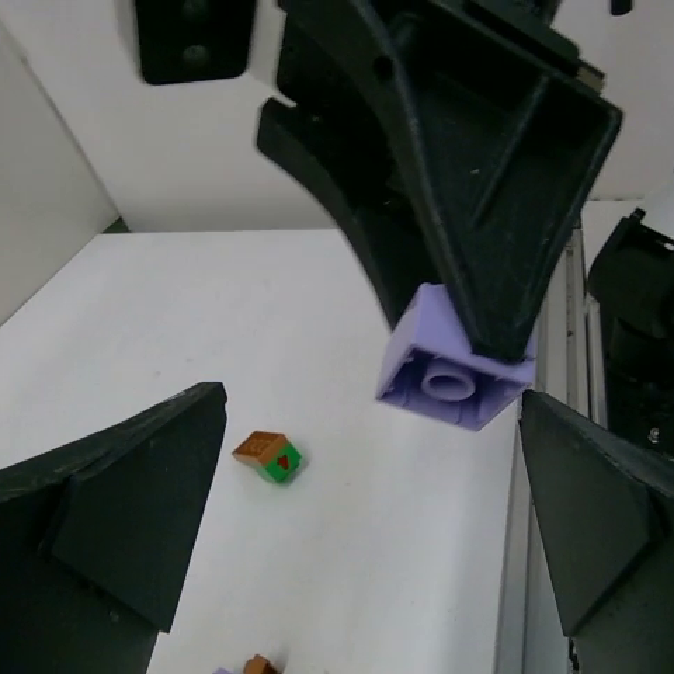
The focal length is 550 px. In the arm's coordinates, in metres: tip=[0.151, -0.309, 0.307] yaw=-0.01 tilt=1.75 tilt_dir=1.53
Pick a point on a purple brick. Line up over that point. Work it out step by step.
Purple brick: pixel (455, 378)
Where the gripper would land: below the image
Offset right in the image ≈ 0.024 m
Offset up in the image ≈ -0.002 m
Image right, in the arm's axes = (cos(yaw), sin(yaw)) = (cos(-0.01), sin(-0.01)) = (1.000, -0.010)
Image up, in the arm's axes = (-sin(yaw), cos(yaw)) = (0.010, 1.000)
Move = offset right * image right + offset up * image up = 0.024 * (1.000, -0.010) + (-0.002) * (0.010, 1.000) = (0.024, -0.002) m
Goal = tip + move = (0.151, -0.309) + (0.024, -0.002) = (0.175, -0.311) m
Distance to move = sqrt(0.024^2 + (-0.002)^2) = 0.024 m
Lined up already (within 0.02 m)? 0.024 >= 0.02, so no
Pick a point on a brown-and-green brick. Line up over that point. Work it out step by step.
Brown-and-green brick: pixel (268, 457)
Where the gripper would land: below the image
Offset right in the image ≈ -0.143 m
Offset up in the image ≈ 0.188 m
Image right, in the arm's axes = (cos(yaw), sin(yaw)) = (cos(-0.01), sin(-0.01)) = (1.000, -0.010)
Image up, in the arm's axes = (-sin(yaw), cos(yaw)) = (0.010, 1.000)
Move = offset right * image right + offset up * image up = -0.143 * (1.000, -0.010) + 0.188 * (0.010, 1.000) = (-0.141, 0.189) m
Goal = tip + move = (0.151, -0.309) + (-0.141, 0.189) = (0.010, -0.120) m
Distance to move = sqrt((-0.141)^2 + 0.189^2) = 0.236 m
Lined up already (within 0.02 m)? 0.236 >= 0.02, so no
